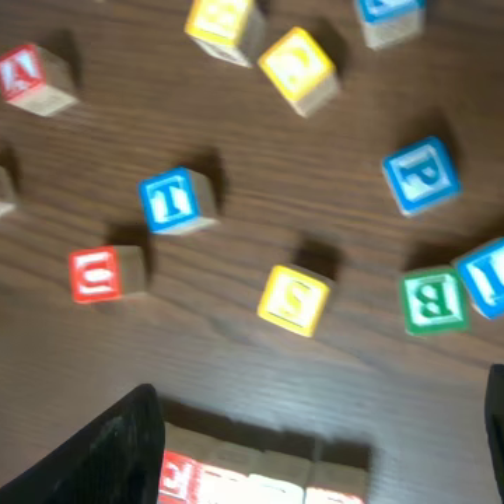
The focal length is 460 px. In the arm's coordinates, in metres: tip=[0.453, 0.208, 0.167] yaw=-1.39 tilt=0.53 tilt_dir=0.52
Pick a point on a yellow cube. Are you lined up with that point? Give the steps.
Yellow cube: at (297, 289)
Spot straight below the gripper: (367, 330)
Gap right in the image ~ -0.034 m
Gap up in the image ~ 0.024 m
Image right, in the arm's axes = (cos(yaw), sin(yaw)) = (cos(-1.39), sin(-1.39)) = (0.180, -0.984)
Image up, in the arm's axes = (-sin(yaw), cos(yaw)) = (0.984, 0.180)
Move = gap right * image right + gap up * image up = -0.034 * (0.180, -0.984) + 0.024 * (0.984, 0.180) = (0.017, 0.038) m
Target = tip + move = (0.453, 0.208) + (0.017, 0.038) = (0.470, 0.246) m
Length of the move = sqrt(0.017**2 + 0.038**2) = 0.042 m
Lined up (within 0.02 m)? 0.042 >= 0.02, so no
